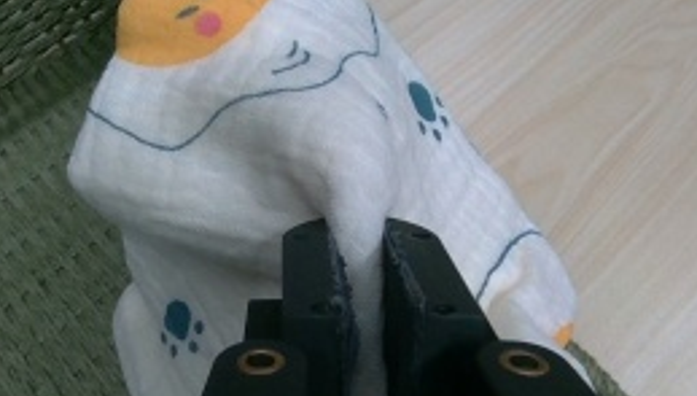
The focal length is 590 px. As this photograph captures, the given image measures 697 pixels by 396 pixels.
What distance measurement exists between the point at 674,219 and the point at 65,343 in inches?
12.57

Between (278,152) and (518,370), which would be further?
(278,152)

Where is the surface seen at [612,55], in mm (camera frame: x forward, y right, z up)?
(356, 152, 82)

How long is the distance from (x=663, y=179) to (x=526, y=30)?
0.375 ft

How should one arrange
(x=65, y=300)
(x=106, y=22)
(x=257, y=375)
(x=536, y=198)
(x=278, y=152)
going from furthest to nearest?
(x=106, y=22) > (x=536, y=198) > (x=65, y=300) > (x=278, y=152) > (x=257, y=375)

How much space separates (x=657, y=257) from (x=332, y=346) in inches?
11.16

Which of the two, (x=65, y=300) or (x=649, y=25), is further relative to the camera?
(x=649, y=25)

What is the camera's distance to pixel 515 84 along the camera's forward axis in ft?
1.13

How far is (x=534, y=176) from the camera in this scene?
324mm

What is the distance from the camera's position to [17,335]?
0.907 feet

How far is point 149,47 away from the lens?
12.4 cm

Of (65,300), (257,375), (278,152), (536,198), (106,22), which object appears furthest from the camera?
(106,22)

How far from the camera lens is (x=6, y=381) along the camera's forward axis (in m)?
0.27

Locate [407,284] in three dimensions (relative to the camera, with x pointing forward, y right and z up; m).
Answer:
(0.084, 0.008, -0.012)

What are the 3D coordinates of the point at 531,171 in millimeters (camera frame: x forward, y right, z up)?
(325, 98, 14)

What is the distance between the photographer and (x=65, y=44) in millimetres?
337

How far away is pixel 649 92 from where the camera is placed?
0.35 m

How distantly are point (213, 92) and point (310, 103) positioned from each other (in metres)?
0.02

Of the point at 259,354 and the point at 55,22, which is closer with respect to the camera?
the point at 259,354

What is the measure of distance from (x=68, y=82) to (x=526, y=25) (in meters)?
0.27

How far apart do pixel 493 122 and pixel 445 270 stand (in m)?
0.26

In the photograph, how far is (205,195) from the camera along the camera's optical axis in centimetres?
11.5

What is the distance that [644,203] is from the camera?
1.055ft
